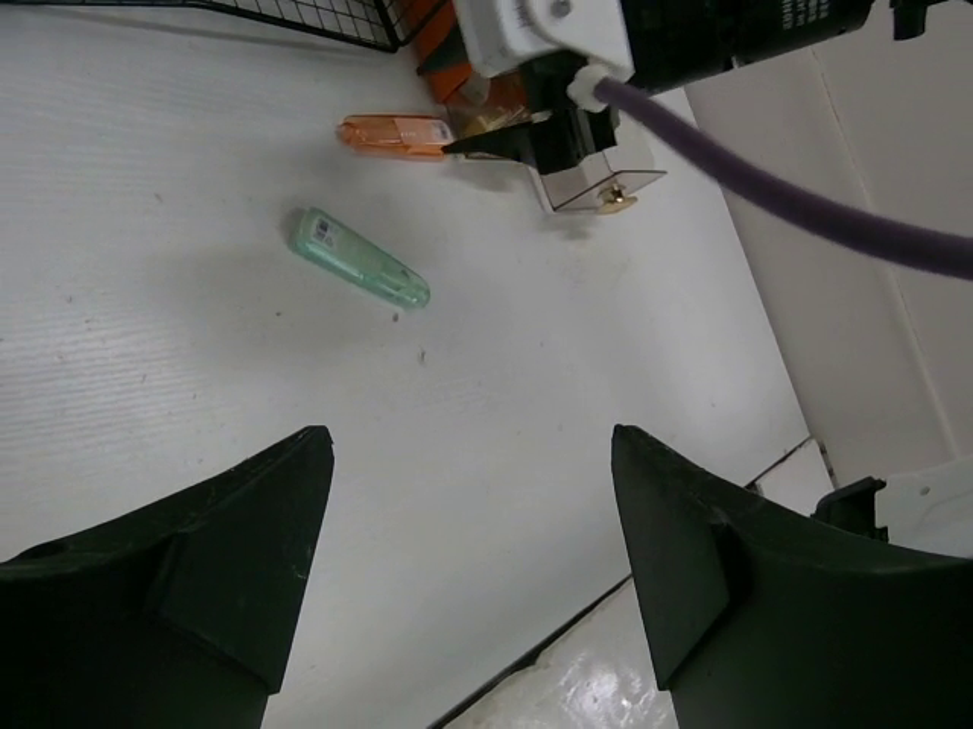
The orange tube seen at (393, 135) is the goal: which vertical direction on screen gets the green tube seen at (362, 263) there?
A) up
B) down
=> A)
jaws left of the green tube seen at (362, 263)?
A) Yes
B) No
=> B)
If the goal is to move the gripper toward the orange tube seen at (393, 135), is the correct sideways direction left or right?
A) left
B) right
=> A)
